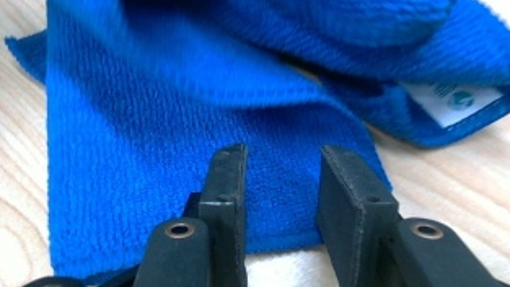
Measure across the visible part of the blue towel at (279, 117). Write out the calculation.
True size ≈ 16.0 cm
Endpoints: (48, 117), (501, 117)
Size in pixels = 501 - 48 = 453 px
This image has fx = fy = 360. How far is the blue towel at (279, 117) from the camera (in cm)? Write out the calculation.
Distance = focal length × true size / size in pixels = 360 × 16.0 / 453 = 12.7 cm
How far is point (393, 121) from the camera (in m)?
0.120
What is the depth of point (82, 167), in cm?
11.9
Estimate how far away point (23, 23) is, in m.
0.169
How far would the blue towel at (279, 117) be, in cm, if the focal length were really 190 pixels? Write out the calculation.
Distance = focal length × true size / size in pixels = 190 × 16.0 / 453 = 6.7 cm
